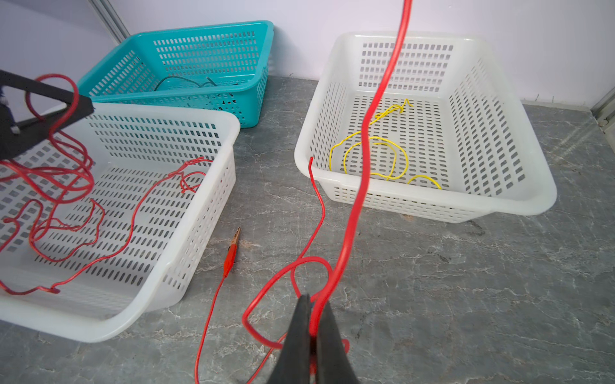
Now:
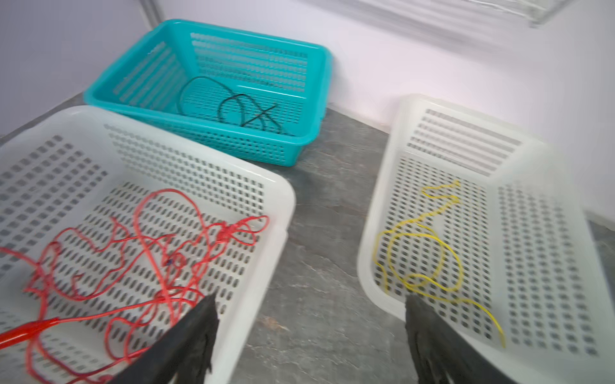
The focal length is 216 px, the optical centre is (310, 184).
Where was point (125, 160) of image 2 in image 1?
[108, 147]
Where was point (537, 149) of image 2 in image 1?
[468, 47]
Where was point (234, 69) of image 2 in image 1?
[197, 65]
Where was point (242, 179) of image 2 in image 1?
[198, 125]
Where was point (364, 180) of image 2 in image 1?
hidden
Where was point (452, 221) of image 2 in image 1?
[407, 134]
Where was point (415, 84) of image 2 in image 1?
[353, 29]
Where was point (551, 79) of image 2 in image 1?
out of view
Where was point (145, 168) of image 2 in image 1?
[125, 150]
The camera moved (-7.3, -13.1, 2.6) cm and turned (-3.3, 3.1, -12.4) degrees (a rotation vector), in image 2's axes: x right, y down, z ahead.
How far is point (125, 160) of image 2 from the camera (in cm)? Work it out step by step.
In image 1: (108, 147)
Lens distortion: small
With the camera's turn undone = (108, 147) rotated by (3.3, -3.1, 12.4) degrees = (96, 85)
Disparity in y = 85 − 160 = -75 px
Pixels from centre = 85 − 184 = -99 px
Depth = (focal length × move down − pixels from centre × move ahead) / disparity = (216 × (-13.1) − (-99) × 2.6) / (-75) = (-2829.6 − (-257.4)) / (-75) = -2572.2 / (-75) = 34.3 cm
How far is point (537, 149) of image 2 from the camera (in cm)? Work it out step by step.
In image 1: (468, 47)
Lens distortion: small, but non-square pixels can throw off triangulation
Depth ≈ 35.8 cm
